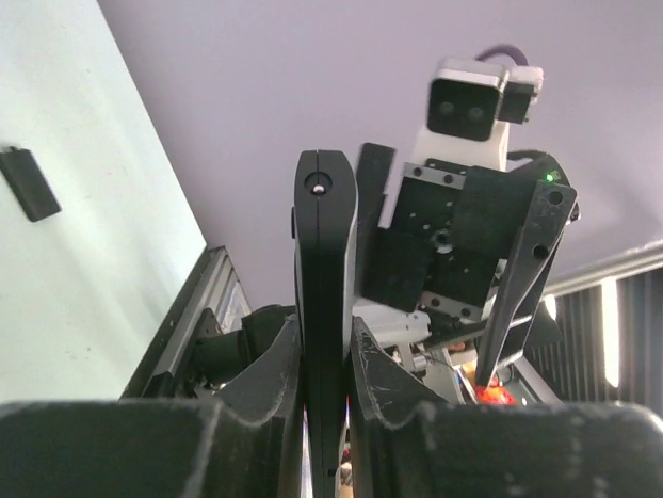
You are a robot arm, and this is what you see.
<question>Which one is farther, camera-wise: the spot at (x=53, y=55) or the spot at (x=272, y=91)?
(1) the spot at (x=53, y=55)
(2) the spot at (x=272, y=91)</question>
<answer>(2) the spot at (x=272, y=91)</answer>
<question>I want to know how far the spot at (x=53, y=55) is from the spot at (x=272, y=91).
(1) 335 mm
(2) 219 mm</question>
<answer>(1) 335 mm</answer>
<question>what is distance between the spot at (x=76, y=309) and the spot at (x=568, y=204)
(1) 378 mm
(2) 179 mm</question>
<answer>(1) 378 mm</answer>
